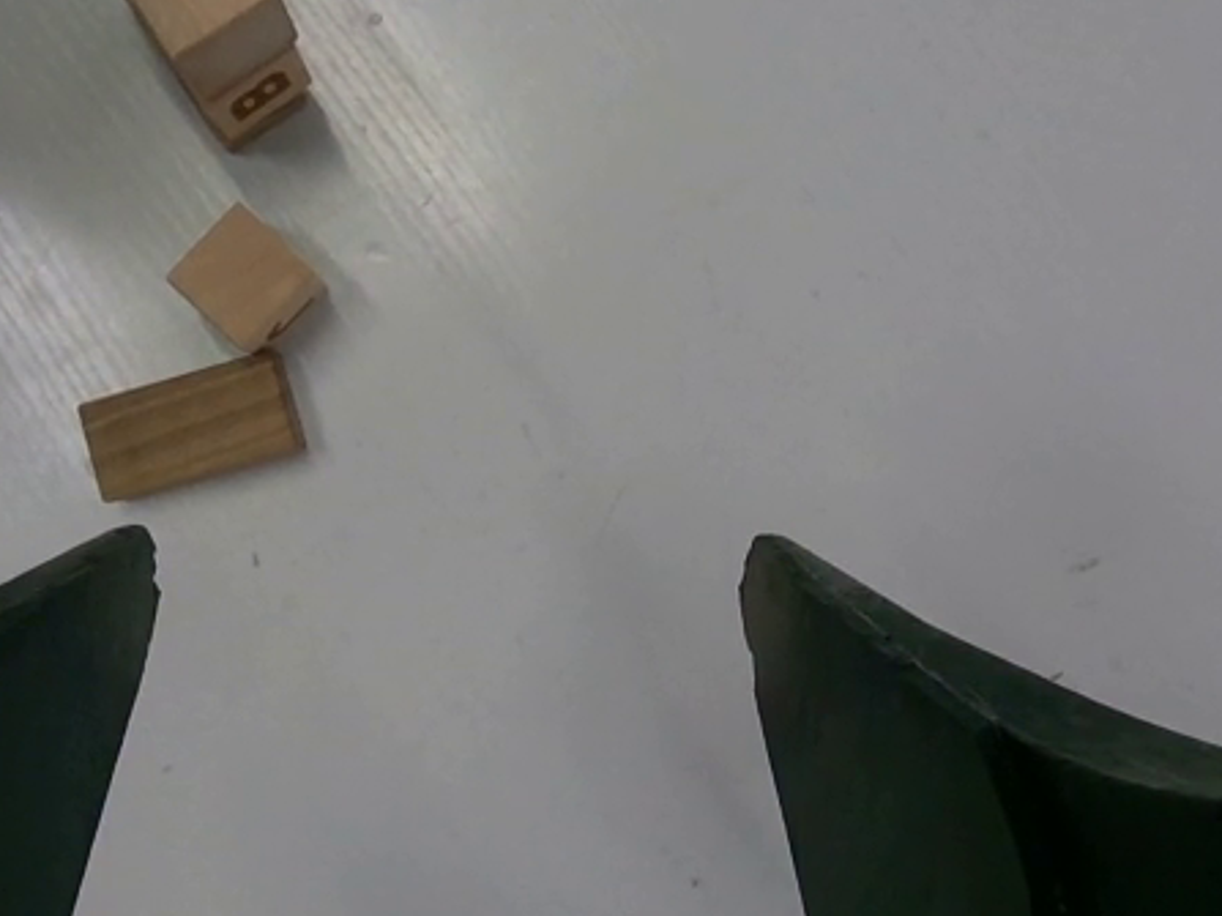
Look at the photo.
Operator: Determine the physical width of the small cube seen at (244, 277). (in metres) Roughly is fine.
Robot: Around 0.03 m.
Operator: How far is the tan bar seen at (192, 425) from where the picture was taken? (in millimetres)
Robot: Around 312 mm.
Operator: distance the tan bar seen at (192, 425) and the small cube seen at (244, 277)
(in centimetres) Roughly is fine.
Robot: Around 5 cm.
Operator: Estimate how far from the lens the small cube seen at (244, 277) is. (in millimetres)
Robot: Around 297 mm.
